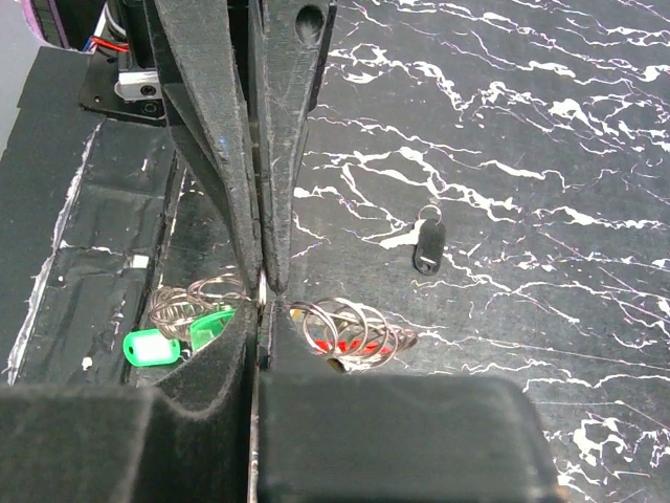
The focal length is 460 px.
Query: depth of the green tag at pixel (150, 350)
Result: 281 millimeters.
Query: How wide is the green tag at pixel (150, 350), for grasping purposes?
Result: 22 millimeters.
